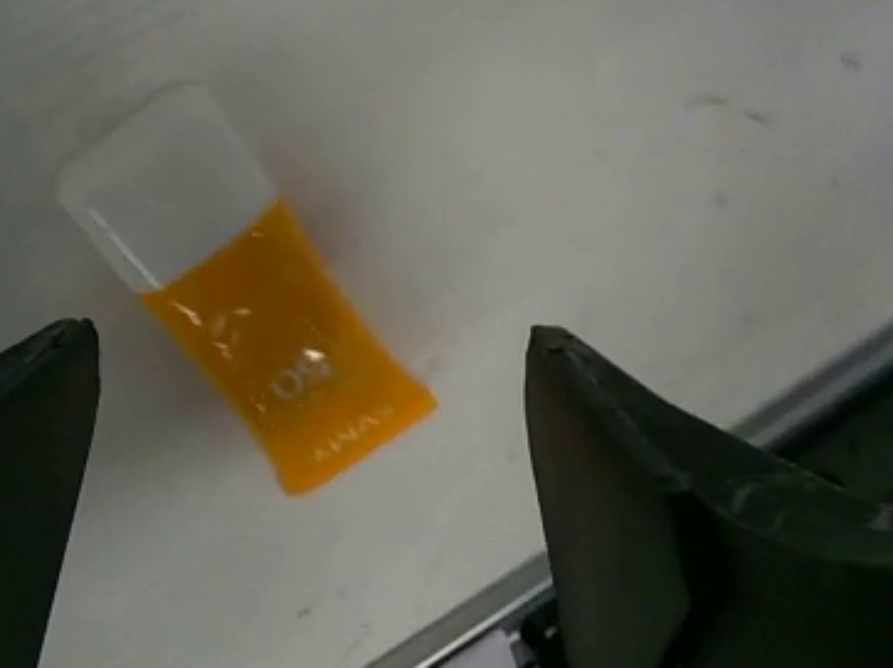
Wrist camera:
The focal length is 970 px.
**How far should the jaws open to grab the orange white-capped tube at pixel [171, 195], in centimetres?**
Best guess: 3.4 centimetres.

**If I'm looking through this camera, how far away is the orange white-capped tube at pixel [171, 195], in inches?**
It's 7.5 inches away.

